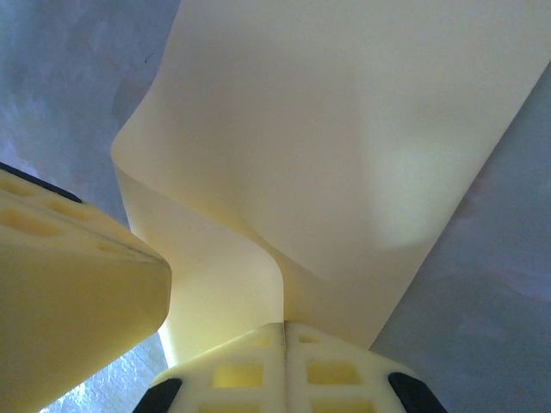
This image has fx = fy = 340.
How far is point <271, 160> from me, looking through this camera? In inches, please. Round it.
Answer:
Approximately 4 in.
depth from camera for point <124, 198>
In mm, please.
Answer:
Approximately 127 mm.
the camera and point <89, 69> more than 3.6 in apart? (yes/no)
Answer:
Yes.
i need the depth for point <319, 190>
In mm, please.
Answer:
Approximately 88 mm.
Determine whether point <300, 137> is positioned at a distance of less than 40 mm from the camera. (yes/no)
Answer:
No.
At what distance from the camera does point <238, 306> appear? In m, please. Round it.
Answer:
Approximately 0.10 m.
